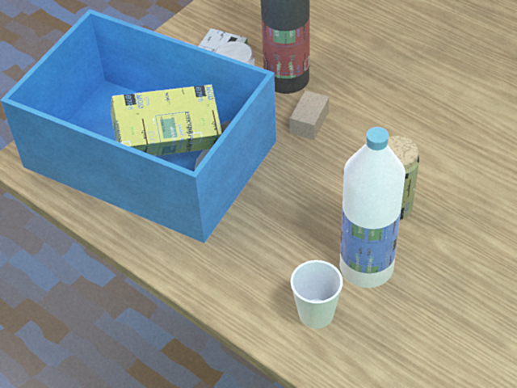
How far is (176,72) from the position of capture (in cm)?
174.8

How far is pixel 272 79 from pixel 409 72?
353 millimetres

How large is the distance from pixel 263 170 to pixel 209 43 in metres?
0.328

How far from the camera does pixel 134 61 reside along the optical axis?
5.864 feet

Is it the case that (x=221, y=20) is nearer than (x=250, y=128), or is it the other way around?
(x=250, y=128)

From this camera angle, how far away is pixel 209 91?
5.431 ft

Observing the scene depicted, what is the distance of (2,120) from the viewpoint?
2789 mm

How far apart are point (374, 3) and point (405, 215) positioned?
1.872 feet

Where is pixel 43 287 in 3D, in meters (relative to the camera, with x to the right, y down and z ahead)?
(-0.537, 0.233, 2.408)

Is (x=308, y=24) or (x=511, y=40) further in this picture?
(x=511, y=40)

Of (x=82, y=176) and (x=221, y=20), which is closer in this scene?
(x=82, y=176)

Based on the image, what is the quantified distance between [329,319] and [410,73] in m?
0.591

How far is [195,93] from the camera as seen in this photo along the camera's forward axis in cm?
165.0

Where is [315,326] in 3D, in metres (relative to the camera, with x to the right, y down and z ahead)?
(0.088, 0.205, 1.497)

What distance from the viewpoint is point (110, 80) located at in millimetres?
1868

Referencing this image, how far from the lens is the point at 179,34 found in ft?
6.431

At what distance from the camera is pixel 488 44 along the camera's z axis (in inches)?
75.01
